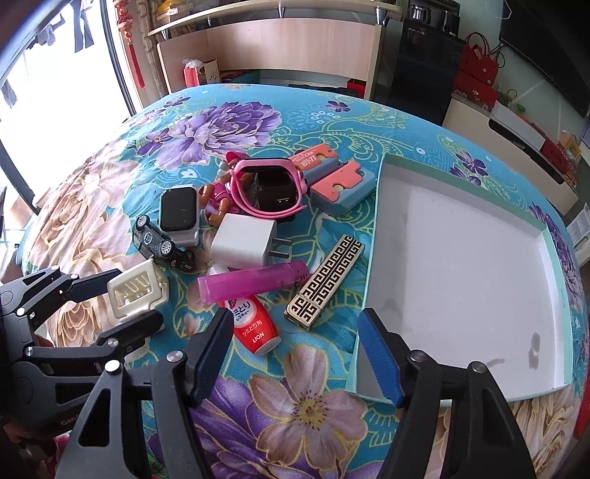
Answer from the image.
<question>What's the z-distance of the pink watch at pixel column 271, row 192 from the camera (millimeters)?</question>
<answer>178</answer>
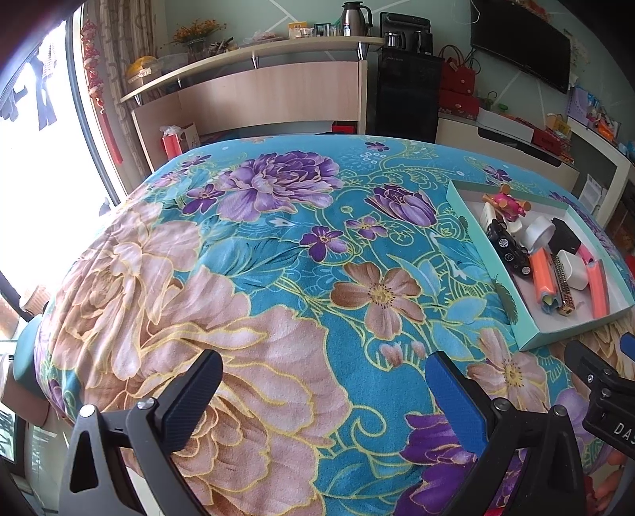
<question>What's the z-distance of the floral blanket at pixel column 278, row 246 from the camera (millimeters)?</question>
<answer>235</answer>
